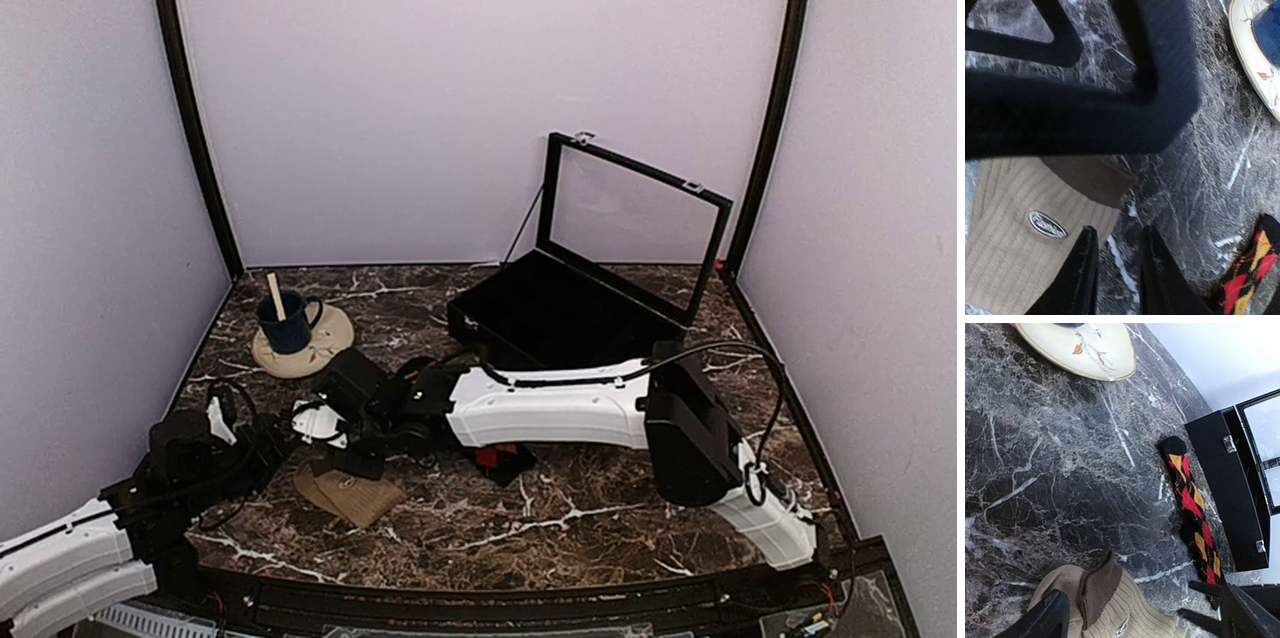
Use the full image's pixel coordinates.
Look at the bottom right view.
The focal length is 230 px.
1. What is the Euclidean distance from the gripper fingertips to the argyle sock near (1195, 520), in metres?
Distance is 0.212 metres.
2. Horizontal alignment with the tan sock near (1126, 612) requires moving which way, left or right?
I'm going with left.
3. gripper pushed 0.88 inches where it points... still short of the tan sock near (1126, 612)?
Yes.
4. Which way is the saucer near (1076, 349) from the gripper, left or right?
The answer is left.
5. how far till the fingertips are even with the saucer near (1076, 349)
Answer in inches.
7.2 inches from the fingertips.
